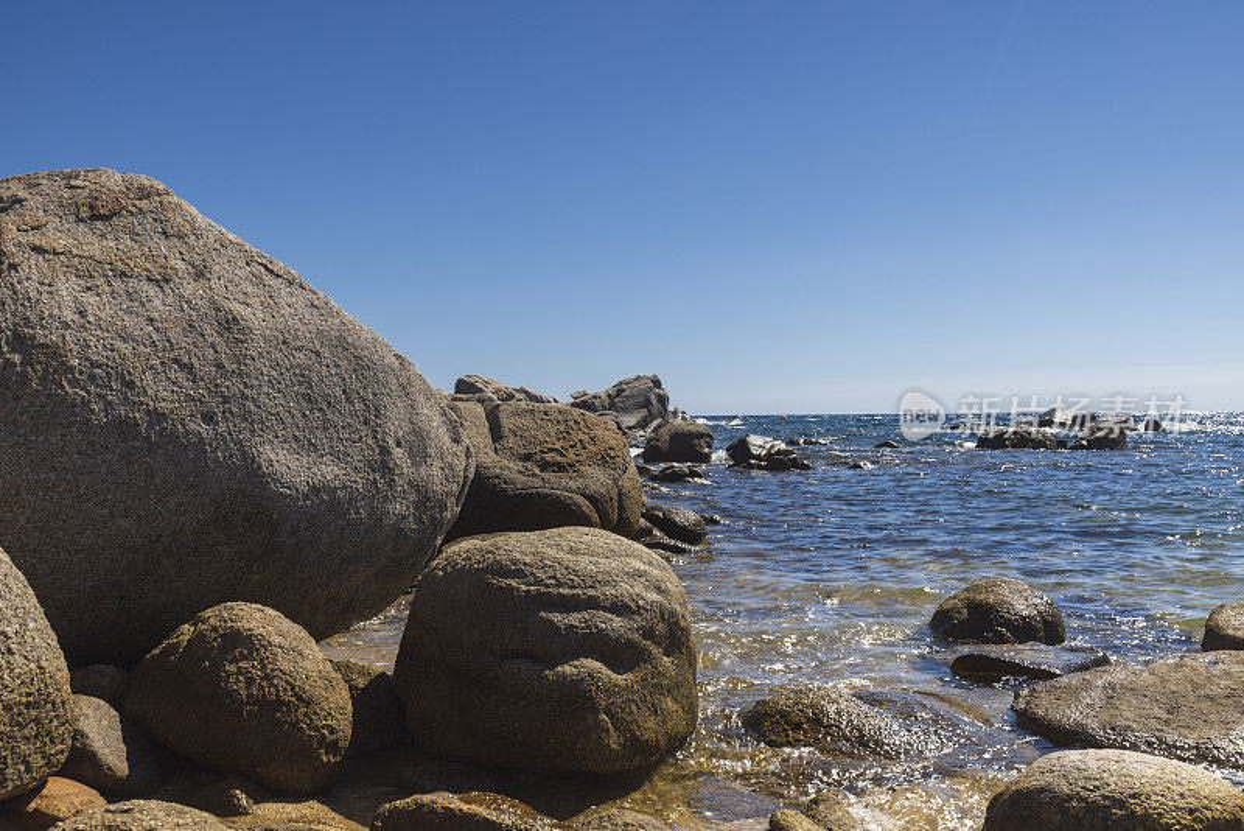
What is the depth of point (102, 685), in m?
3.902
